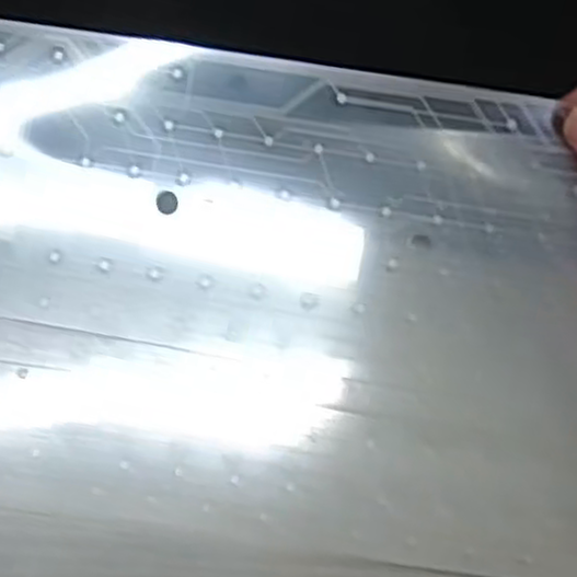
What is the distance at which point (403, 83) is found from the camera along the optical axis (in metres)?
0.31

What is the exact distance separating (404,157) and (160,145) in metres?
0.09

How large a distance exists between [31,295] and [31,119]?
0.07m

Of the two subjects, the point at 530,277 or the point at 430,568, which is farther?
the point at 530,277

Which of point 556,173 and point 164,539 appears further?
point 556,173

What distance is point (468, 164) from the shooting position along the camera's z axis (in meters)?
0.31

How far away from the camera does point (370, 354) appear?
0.30 metres

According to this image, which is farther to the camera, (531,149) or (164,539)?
(531,149)

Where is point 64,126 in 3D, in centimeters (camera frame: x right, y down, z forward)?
(-8.4, -6.1, 29.5)

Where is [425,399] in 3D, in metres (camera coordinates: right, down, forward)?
(0.046, 0.038, 0.296)

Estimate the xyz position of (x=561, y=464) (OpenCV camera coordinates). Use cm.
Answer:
(8.9, 5.9, 29.7)

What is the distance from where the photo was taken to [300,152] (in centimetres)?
30.6

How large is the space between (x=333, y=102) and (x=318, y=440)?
123 millimetres

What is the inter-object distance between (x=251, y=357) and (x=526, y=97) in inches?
5.35

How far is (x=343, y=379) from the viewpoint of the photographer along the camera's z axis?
0.29 m

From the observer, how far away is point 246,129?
0.30 m

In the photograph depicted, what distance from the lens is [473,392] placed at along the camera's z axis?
0.982ft

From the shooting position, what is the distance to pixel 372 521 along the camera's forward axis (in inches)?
11.09

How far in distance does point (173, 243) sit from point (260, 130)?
2.08 inches

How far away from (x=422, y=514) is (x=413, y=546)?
1.1 cm

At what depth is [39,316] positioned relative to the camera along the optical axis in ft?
0.92
